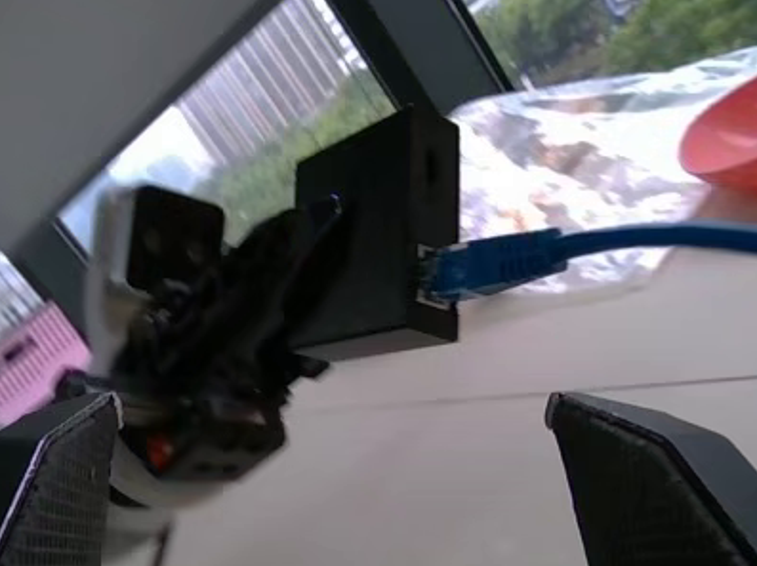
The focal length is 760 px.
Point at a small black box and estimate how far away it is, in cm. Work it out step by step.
Position in the image: (391, 174)
Endpoints: (373, 354), (377, 121)
Size in the image = sqrt((377 - 373)**2 + (354 - 121)**2) = 233 px
Physical size ~ 5.5 cm
Depth = focal length * physical size / size in the image = 760 * 5.5 / 233 = 17.9 cm
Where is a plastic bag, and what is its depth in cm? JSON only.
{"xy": [574, 155], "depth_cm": 51.5}
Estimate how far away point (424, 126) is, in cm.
17.2
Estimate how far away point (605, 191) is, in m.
0.488
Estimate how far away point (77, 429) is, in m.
0.086
